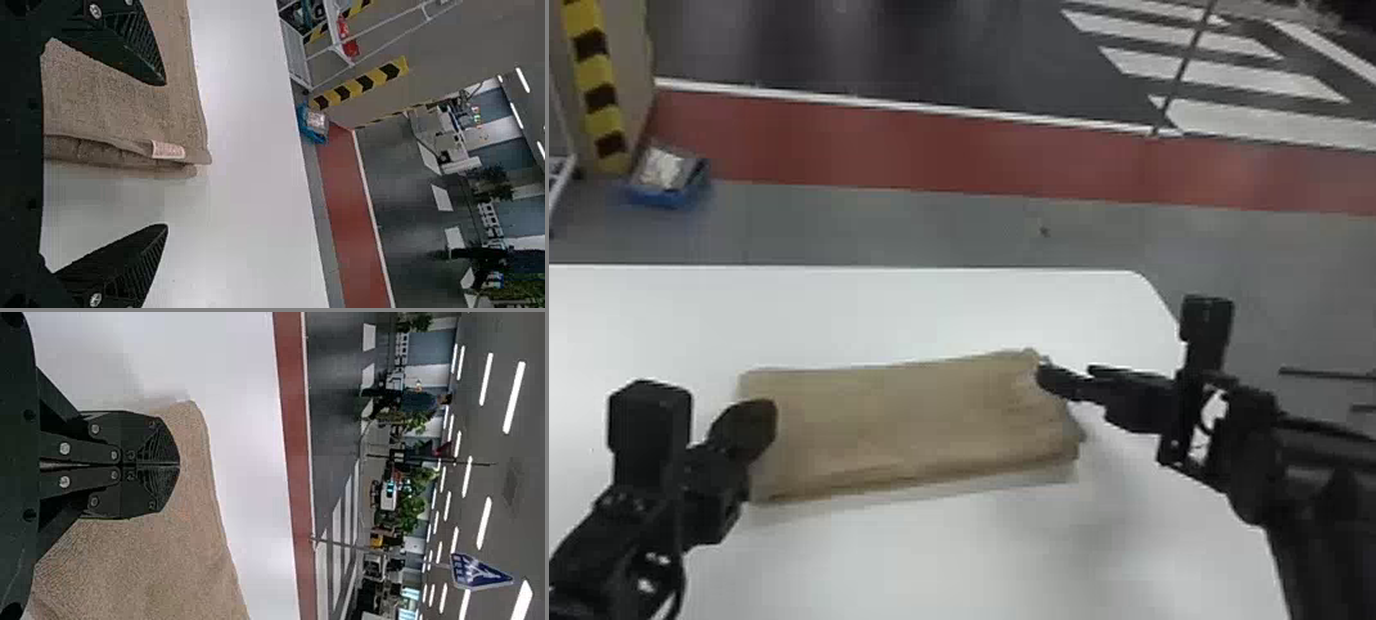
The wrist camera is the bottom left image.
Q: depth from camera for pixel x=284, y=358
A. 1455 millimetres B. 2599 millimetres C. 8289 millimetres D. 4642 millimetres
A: B
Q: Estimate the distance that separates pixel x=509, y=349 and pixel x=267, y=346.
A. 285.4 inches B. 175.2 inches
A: A
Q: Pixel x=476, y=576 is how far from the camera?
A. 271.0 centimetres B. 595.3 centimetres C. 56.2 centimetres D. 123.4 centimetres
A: A
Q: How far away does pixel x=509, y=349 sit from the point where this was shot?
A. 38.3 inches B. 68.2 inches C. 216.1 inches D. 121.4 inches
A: C
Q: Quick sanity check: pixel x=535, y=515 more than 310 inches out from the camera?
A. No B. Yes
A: A
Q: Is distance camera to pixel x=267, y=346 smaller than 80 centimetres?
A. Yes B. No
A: A
